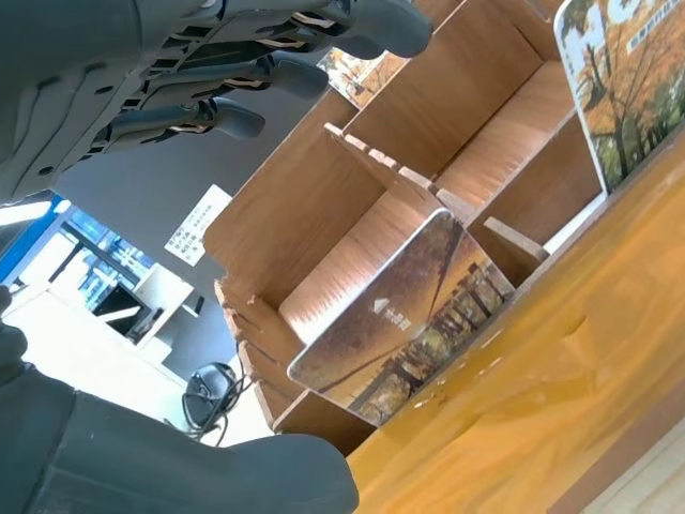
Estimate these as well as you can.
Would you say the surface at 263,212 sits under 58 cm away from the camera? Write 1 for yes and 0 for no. 1
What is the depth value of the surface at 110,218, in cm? 33.4 cm
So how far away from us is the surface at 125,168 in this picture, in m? 0.326 m
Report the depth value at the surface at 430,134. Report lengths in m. 0.232 m
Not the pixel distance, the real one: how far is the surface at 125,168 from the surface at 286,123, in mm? 124 mm
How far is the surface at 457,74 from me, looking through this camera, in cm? 22.7 cm
